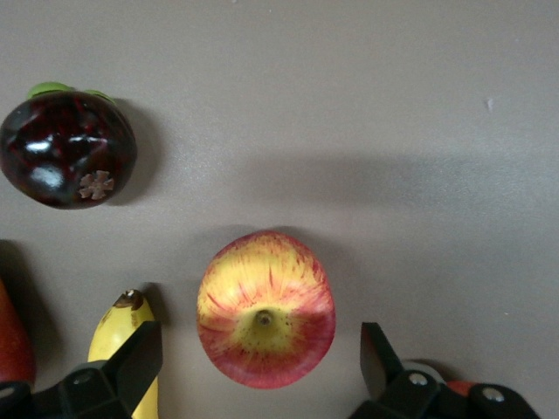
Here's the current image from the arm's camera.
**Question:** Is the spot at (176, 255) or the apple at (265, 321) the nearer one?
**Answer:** The apple at (265, 321).

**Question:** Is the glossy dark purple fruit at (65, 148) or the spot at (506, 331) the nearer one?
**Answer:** The glossy dark purple fruit at (65, 148).

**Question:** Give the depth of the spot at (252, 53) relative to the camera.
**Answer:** 19.7 cm.

